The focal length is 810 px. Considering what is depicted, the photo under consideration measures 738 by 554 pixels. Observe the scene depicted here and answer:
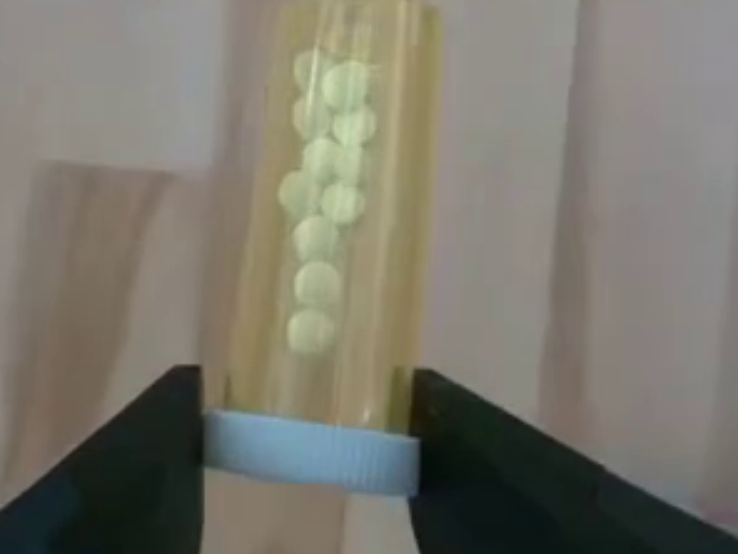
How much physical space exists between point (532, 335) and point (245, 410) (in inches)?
4.87

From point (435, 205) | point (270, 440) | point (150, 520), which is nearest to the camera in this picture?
point (150, 520)

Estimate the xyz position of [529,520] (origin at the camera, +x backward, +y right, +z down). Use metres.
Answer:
(-0.073, 0.013, 0.021)

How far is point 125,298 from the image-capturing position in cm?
18.7

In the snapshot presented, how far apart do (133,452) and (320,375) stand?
0.03m

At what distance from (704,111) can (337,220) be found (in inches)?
5.84

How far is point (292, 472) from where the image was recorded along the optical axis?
0.293ft

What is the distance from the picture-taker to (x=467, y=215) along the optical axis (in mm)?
206

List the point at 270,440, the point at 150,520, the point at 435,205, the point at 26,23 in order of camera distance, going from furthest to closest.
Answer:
the point at 435,205 > the point at 26,23 > the point at 270,440 > the point at 150,520

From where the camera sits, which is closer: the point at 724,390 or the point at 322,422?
the point at 322,422

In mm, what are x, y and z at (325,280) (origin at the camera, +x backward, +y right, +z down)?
(-102, -6, 0)

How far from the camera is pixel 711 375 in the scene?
223 millimetres

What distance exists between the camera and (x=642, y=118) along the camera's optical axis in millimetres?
216

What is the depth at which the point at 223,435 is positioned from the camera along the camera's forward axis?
0.09m

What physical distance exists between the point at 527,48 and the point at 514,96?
1.2 centimetres

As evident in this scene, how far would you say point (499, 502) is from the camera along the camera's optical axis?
0.257 ft

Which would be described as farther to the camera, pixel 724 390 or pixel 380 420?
pixel 724 390

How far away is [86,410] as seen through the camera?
186mm

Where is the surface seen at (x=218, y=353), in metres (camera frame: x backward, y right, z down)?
(-0.193, -0.037, 0.018)

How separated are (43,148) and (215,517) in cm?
9.8

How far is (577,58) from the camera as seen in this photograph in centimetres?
21.1

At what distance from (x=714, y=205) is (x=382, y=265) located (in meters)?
0.14

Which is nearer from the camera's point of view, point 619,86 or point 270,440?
point 270,440
